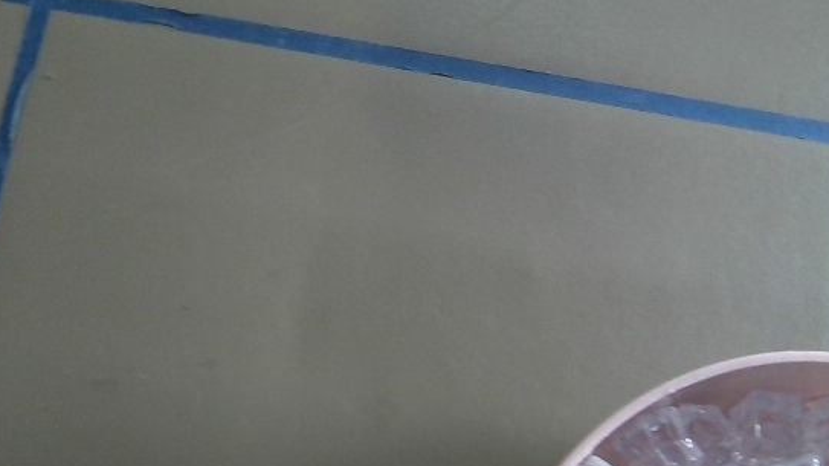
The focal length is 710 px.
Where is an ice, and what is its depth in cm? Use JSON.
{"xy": [768, 417], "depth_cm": 27.1}
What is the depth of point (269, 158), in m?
0.328
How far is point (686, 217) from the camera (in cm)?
33.0
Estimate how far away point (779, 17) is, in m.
0.339
